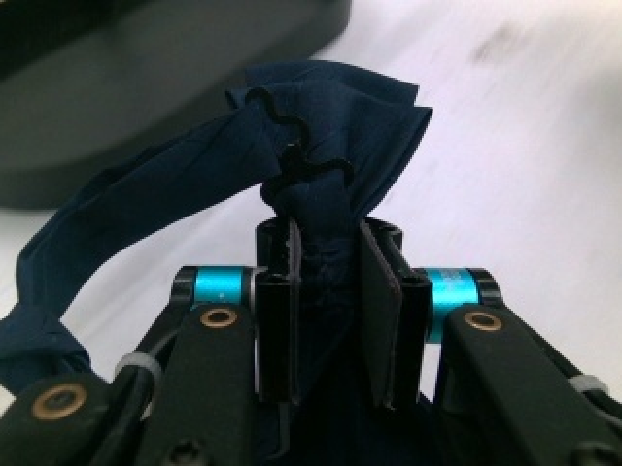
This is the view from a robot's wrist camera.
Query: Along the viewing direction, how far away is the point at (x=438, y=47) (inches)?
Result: 11.3 inches
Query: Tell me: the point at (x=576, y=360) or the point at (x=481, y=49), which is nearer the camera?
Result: the point at (x=576, y=360)
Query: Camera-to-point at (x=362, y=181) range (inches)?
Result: 3.7 inches
